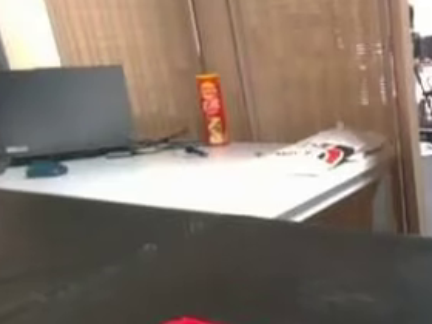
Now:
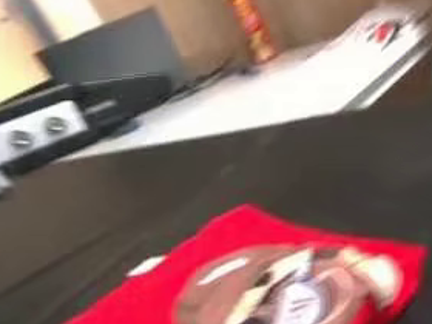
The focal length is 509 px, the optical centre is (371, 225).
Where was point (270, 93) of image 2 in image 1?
[213, 179]
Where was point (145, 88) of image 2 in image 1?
moved
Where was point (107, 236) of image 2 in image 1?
out of view
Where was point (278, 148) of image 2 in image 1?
[208, 239]
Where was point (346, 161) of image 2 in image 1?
[275, 270]
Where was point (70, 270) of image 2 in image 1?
out of view
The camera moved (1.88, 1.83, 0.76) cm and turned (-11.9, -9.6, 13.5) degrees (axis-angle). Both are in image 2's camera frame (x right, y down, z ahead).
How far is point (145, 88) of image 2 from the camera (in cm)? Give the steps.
In image 1: it moved, so can't triangulate
Depth ≈ 26.1 cm
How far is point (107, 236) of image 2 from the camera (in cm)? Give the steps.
In image 1: out of view, so can't triangulate
Depth ≈ 68.8 cm
